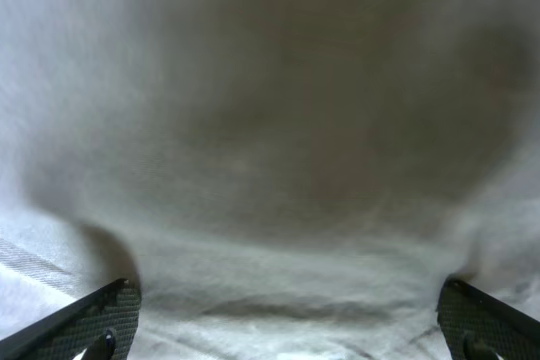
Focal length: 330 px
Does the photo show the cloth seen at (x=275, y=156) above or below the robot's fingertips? above
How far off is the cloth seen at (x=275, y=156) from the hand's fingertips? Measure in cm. 4.3 centimeters
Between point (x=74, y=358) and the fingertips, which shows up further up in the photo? the fingertips
